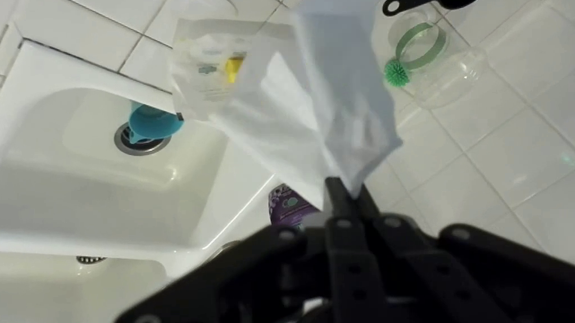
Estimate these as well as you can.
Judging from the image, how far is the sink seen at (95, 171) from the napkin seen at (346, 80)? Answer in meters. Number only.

0.801

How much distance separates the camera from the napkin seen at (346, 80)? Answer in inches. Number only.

6.5

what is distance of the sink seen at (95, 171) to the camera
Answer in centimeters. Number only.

84.5

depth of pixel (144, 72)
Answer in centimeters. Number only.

47.6

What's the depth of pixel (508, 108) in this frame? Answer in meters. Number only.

0.629

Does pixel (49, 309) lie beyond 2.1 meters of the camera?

No

